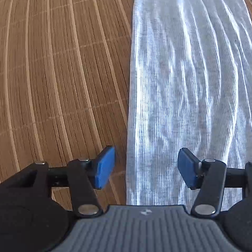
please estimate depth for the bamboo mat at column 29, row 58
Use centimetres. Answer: approximately 17.9 cm
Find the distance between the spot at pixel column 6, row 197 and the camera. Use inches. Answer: approximately 2.7 in
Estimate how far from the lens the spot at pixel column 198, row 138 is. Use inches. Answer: approximately 6.5 in
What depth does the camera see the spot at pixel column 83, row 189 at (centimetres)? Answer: approximately 8.2 cm
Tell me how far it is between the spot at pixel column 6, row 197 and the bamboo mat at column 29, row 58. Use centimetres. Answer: approximately 15.8 cm
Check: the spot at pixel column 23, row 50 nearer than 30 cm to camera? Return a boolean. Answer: true
